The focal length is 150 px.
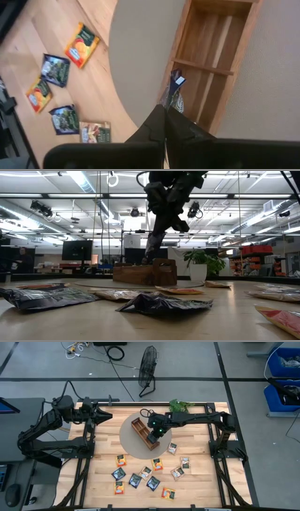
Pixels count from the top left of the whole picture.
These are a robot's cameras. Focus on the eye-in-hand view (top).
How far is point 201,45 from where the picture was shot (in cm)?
21.3

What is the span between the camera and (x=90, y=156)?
1.37 inches

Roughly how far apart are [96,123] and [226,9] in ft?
0.93

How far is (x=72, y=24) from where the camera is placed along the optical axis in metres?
0.32

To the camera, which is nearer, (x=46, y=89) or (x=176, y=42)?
(x=176, y=42)

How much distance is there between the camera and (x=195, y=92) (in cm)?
21.5

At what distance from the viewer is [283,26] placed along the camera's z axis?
0.601ft

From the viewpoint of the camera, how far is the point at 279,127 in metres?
0.19

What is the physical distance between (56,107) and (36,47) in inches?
6.47

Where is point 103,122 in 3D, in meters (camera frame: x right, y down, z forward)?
(-0.087, 0.071, 0.292)

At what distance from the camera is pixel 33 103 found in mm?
370

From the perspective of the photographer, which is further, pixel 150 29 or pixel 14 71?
pixel 14 71

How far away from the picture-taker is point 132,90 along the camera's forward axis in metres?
0.27

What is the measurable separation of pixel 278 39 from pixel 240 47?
0.233 feet

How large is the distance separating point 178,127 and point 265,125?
0.18 meters

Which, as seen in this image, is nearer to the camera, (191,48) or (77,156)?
(77,156)

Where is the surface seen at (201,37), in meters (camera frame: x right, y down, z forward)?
(0.075, -0.067, 0.212)
